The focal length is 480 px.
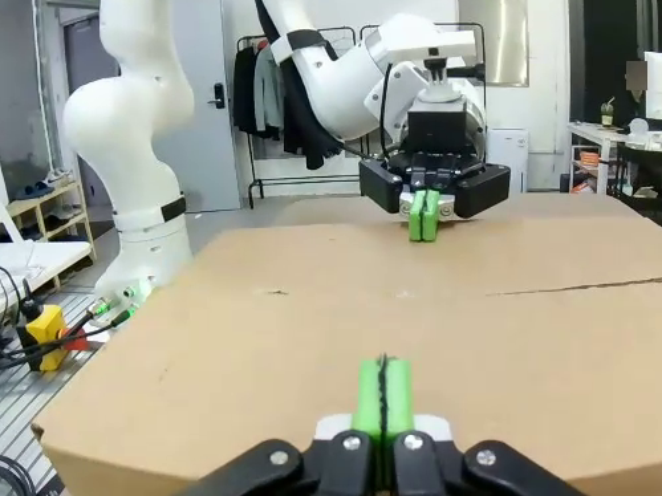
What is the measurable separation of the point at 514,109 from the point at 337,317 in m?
4.06

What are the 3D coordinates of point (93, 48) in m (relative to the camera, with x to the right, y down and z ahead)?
(-2.538, -2.109, 4.271)

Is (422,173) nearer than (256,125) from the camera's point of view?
Yes

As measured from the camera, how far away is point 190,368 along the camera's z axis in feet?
0.64

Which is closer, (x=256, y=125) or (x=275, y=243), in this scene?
(x=275, y=243)

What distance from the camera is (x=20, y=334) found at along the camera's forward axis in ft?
1.97

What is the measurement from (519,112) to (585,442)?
13.584 feet

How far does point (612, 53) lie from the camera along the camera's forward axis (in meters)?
3.43

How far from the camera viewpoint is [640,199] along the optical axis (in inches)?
90.04

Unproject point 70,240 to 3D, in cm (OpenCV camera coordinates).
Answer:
(-191.2, -6.0, 311.4)

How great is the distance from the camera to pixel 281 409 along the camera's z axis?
0.17 metres

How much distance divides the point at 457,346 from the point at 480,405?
40 millimetres

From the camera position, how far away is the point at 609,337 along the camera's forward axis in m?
0.18

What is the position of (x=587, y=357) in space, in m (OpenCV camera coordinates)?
(0.106, 0.046, 0.173)

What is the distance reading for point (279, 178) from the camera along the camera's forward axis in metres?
4.30

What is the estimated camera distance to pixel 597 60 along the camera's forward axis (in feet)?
11.39

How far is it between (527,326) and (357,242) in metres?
0.15

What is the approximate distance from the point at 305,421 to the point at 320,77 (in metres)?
0.45

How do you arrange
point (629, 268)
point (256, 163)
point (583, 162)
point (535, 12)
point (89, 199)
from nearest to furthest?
point (629, 268) < point (583, 162) < point (535, 12) < point (256, 163) < point (89, 199)

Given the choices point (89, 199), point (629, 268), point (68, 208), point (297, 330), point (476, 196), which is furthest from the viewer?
point (89, 199)

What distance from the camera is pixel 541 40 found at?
3500 mm

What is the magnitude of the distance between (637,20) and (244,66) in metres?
3.53

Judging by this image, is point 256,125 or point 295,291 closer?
point 295,291
